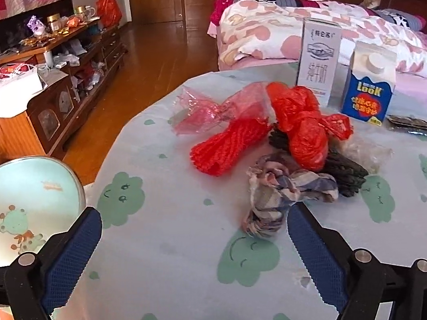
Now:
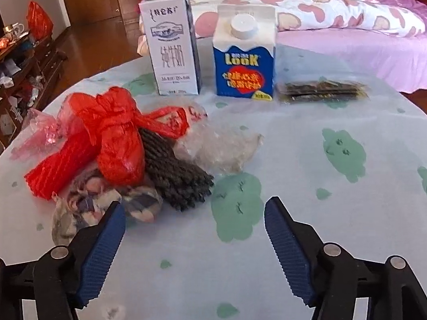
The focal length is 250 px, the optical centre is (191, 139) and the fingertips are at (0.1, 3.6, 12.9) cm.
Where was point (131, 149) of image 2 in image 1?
[324, 141]
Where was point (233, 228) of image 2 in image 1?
[379, 213]
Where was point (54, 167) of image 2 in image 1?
[230, 145]
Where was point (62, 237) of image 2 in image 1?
[259, 211]
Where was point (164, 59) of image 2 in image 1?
[309, 73]
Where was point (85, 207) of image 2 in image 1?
[285, 184]
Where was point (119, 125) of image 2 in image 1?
[314, 119]
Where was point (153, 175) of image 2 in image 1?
[329, 165]
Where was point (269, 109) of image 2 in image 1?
[382, 132]
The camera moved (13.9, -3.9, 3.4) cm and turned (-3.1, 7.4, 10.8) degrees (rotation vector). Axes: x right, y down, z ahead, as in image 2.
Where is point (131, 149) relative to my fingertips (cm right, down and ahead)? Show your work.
In image 1: (324, 141)
Lens distortion: too large to triangulate
Depth by eye ≈ 18.7 cm
Right of the camera = (x - centre x) · depth / focal length = (131 - 191) · 18.7 / 250 = -4.5 cm
Down from the camera = (y - centre y) · depth / focal length = (149 - 139) · 18.7 / 250 = 0.7 cm
From the fingertips = (right, down, depth) - fingertips = (-4.5, 0.7, 18.7) - (0.1, 3.6, 12.9) = (-4.6, -2.9, 5.8) cm
Between the fingers? no
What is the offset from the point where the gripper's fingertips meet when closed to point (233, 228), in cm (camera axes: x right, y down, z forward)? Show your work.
In image 1: (379, 213)
Lens distortion: too large to triangulate
Depth by eye ≈ 18.0 cm
Right of the camera ≈ 3.2 cm
Down from the camera ≈ 6.8 cm
From the fingertips = (right, down, depth) - fingertips = (3.2, 6.8, 18.0) - (0.1, 3.6, 12.9) = (3.1, 3.2, 5.1) cm
Between the fingers? no
